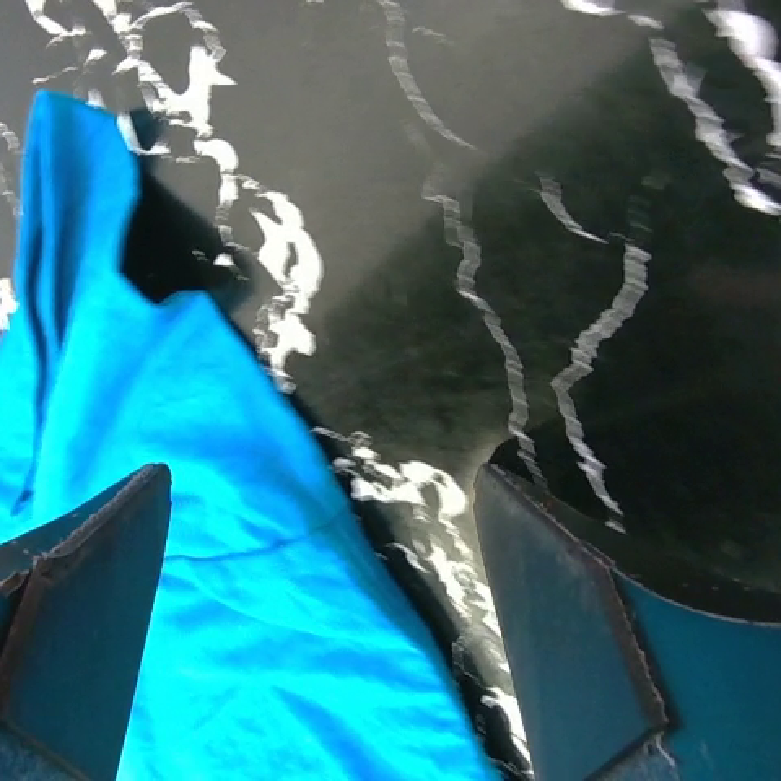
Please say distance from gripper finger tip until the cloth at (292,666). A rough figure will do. ~8 centimetres
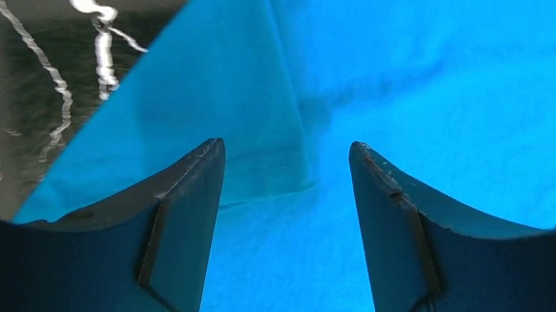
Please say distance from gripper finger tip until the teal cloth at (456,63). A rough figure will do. ~10 centimetres
